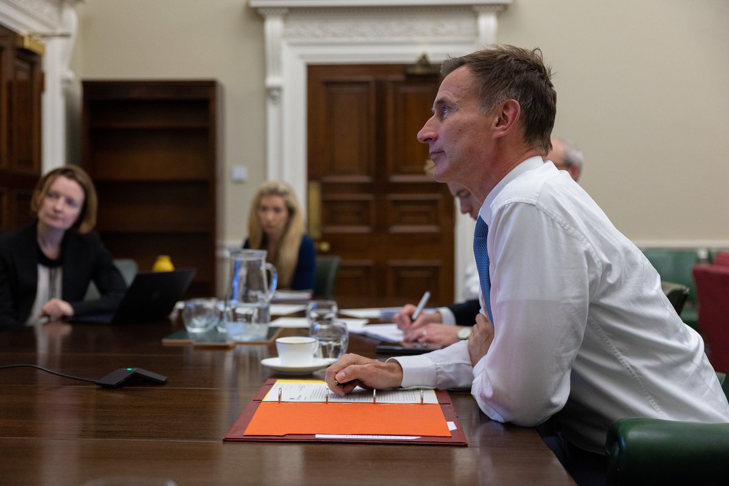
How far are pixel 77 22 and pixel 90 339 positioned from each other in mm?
3724

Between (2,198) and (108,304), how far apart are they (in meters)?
2.02

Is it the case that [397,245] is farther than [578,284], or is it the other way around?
[397,245]

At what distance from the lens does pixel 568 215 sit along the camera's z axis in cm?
106

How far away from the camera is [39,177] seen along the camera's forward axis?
4.49 m

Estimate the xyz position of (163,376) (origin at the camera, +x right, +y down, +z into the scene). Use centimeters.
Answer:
(-39, 26, 133)

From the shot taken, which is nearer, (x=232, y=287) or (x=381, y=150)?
(x=232, y=287)

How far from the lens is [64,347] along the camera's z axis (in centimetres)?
175

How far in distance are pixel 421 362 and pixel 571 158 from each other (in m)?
1.84

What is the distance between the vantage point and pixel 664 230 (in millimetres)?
5059

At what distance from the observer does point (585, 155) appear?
16.5 ft

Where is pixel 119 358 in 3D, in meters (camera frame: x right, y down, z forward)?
(-0.56, 0.27, 1.59)

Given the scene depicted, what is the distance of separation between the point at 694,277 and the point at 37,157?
13.1ft

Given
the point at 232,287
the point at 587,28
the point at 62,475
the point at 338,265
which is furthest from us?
the point at 587,28

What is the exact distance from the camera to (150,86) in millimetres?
4828

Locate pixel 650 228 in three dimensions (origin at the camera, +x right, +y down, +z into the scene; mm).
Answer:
(2101, -105, 5059)

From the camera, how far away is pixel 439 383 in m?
1.27

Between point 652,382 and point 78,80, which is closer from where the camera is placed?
point 652,382

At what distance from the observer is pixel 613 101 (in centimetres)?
502

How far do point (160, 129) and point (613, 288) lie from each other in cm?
451

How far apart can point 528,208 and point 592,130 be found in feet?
14.1

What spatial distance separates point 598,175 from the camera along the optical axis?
5.05 meters

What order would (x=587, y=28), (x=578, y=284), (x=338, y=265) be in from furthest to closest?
1. (x=587, y=28)
2. (x=338, y=265)
3. (x=578, y=284)
